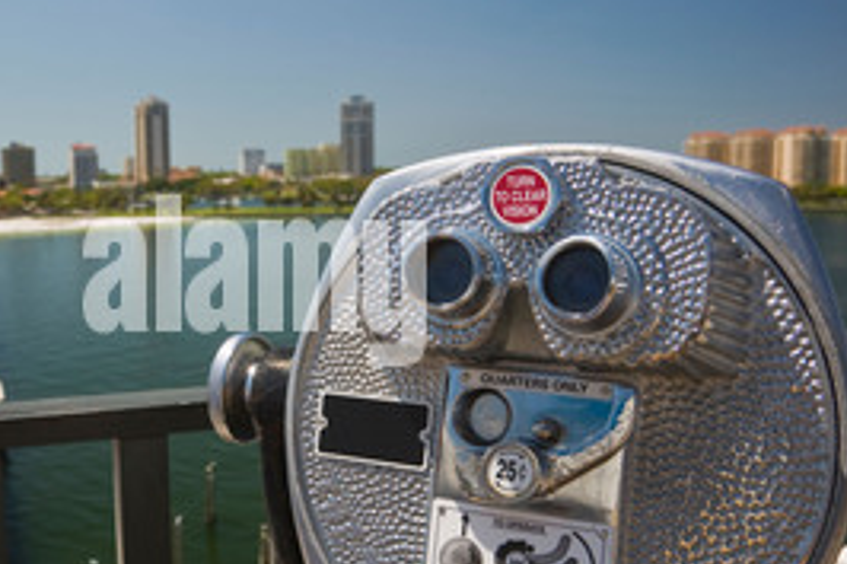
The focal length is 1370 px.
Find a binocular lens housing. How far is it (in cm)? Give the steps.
Position in the image: (587, 285)
Edges: (536, 275), (638, 291)
Apparent span = sqrt((638 - 536)^2 + (291 - 275)^2) = 103 px
Physical span ≈ 6.9 cm
Depth = focal length * physical span / apparent span = 1370 * 6.9 / 103 = 91.8 cm
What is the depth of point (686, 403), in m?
0.911
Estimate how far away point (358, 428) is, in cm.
97.7
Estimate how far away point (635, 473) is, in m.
0.912
